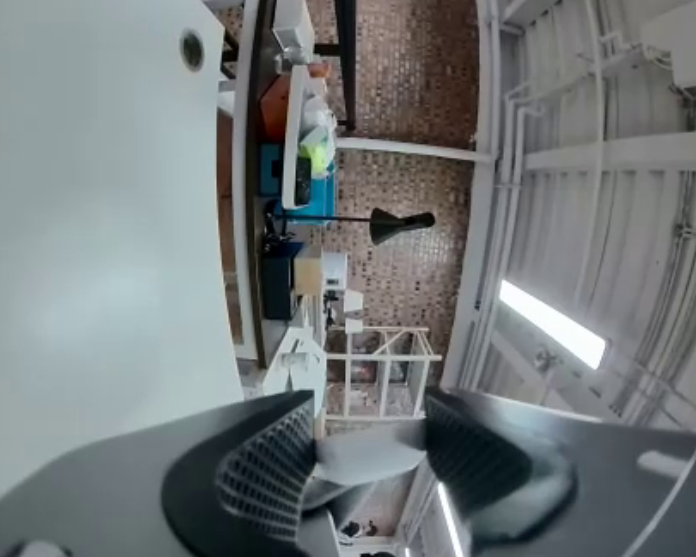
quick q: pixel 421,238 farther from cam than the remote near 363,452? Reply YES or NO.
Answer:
YES
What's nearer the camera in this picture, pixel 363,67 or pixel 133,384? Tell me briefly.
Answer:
That's pixel 133,384.
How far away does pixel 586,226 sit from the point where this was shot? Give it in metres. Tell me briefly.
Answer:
The camera is 1.64 metres from pixel 586,226.
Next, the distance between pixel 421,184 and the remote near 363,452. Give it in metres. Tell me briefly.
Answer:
~2.85 metres
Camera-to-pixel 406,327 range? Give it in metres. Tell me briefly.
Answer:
Maybe 3.14 metres.
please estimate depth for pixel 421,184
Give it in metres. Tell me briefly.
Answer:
Pixel 421,184 sits about 2.62 metres away.
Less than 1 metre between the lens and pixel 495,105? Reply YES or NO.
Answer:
NO
